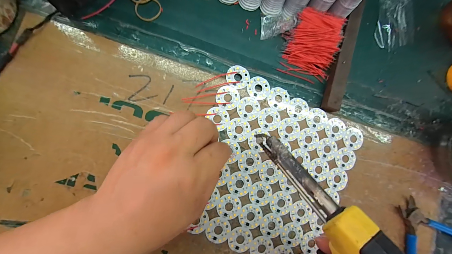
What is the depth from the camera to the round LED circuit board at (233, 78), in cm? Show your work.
Edge pixels: (225, 76), (250, 76)
True span across the view ≈ 3.2 cm
Span in pixels = 250 − 225 = 25 px
Focal length ≈ 190 px
Distance from the camera = focal length × true span ÷ span in pixels = 190 × 3.2 ÷ 25 = 24.3 cm
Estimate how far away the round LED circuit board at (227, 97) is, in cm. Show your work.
Edge pixels: (227, 85), (227, 110)
True span across the view ≈ 3.2 cm
Span in pixels = 110 − 85 = 25 px
Distance from the camera = focal length × true span ÷ span in pixels = 190 × 3.2 ÷ 25 = 24.3 cm
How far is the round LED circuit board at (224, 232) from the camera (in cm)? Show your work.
Edge pixels: (217, 217), (217, 243)
True span across the view ≈ 3.3 cm
Span in pixels = 243 − 217 = 26 px
Distance from the camera = focal length × true span ÷ span in pixels = 190 × 3.3 ÷ 26 = 24.1 cm
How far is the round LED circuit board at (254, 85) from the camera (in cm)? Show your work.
Edge pixels: (258, 76), (258, 100)
True span across the view ≈ 3.2 cm
Span in pixels = 100 − 76 = 24 px
Distance from the camera = focal length × true span ÷ span in pixels = 190 × 3.2 ÷ 24 = 25.3 cm
